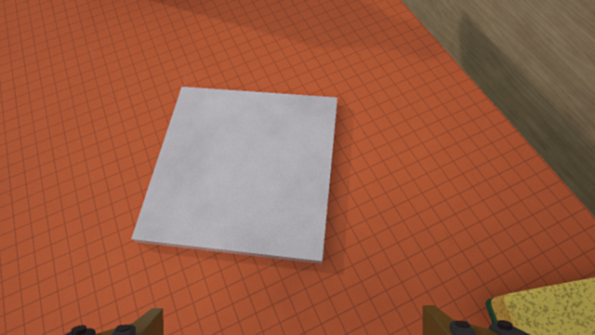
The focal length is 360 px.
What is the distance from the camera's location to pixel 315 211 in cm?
20.5

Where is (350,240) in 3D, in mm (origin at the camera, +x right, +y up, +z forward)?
(31, -42, 204)

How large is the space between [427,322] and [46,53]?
1.068 ft

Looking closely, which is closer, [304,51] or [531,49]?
[304,51]

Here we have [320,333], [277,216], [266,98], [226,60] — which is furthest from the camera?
[226,60]

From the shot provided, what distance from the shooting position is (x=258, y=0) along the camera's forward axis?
0.30 m

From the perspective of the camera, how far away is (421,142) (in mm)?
230

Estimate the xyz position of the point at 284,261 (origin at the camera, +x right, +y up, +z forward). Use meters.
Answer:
(-0.008, -0.053, 0.201)

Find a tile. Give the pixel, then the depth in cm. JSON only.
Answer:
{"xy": [243, 175], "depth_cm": 21.8}

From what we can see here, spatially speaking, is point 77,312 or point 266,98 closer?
point 77,312

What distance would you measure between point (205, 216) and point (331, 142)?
0.09 metres

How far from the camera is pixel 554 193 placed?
8.29 inches

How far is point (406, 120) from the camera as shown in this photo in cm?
23.8

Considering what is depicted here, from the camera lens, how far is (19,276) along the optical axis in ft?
0.67

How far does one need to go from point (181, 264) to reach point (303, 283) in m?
0.07

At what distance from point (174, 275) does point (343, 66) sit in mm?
181

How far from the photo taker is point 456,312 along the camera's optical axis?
0.607 feet

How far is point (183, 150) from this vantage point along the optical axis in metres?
0.23
